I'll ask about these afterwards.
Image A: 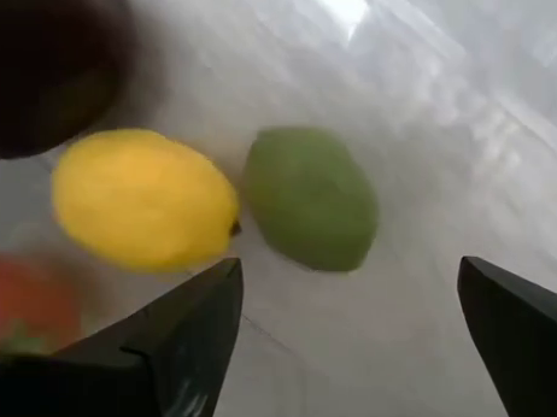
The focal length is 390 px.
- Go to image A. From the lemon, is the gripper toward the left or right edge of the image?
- Right
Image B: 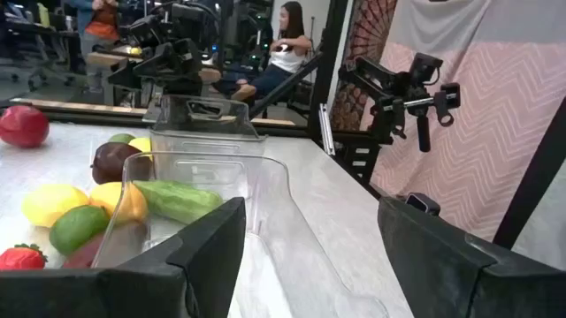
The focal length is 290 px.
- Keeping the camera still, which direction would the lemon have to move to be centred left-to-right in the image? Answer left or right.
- Right
